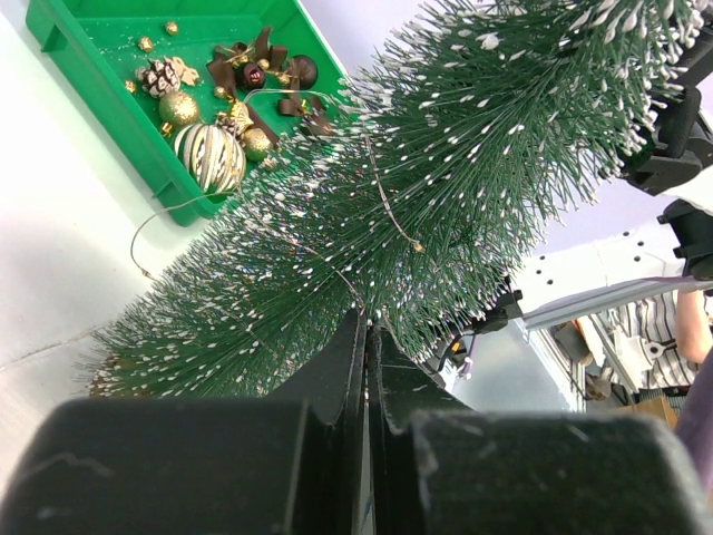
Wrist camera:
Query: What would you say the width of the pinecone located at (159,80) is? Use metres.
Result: 0.035 m
